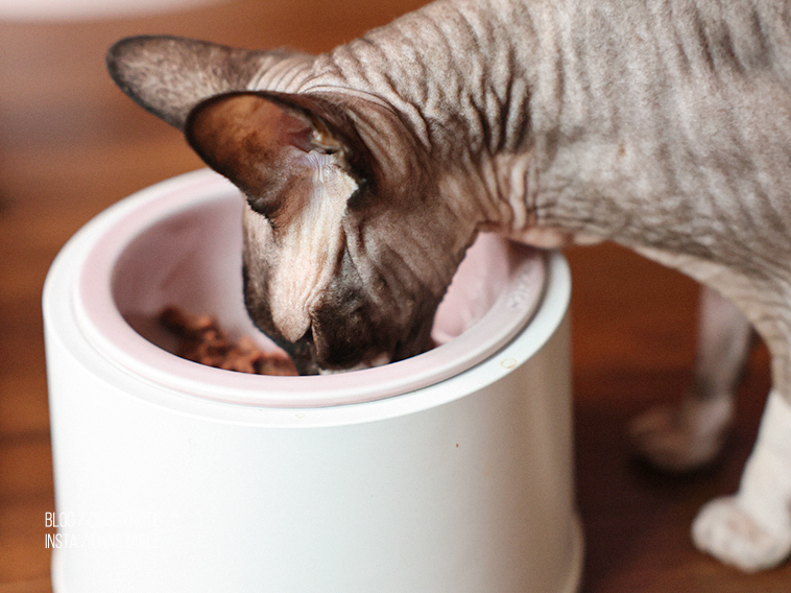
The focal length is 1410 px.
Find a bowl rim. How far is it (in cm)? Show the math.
Position in the image: (273, 386)
Endpoints: (73, 286), (499, 349)
Size in the image = sqrt((499 - 73)^2 + (349 - 286)^2) = 431 px
Real size ≈ 12.8 cm
Distance = focal length * real size / size in the image = 1410 * 12.8 / 431 = 41.9 cm
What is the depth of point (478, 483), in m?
0.42
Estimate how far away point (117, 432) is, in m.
0.41
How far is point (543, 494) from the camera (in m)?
0.45
